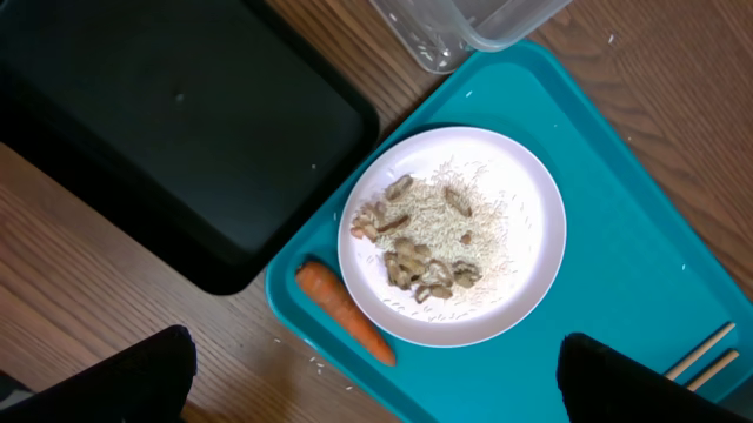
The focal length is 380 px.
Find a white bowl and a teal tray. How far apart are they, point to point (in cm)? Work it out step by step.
White bowl: pixel (515, 182), depth ≈ 31.5 cm
Teal tray: pixel (644, 293), depth ≈ 35.3 cm
Difference in the image plane ≈ 16.8 cm
Depth difference = 35.3 - 31.5 = 3.8 cm
Distance = √(difference in the image plane² + depth difference²) = √(16.8² + 3.8²) = 17.2 cm
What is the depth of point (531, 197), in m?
0.319
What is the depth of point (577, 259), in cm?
34.1
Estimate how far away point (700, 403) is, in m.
0.061
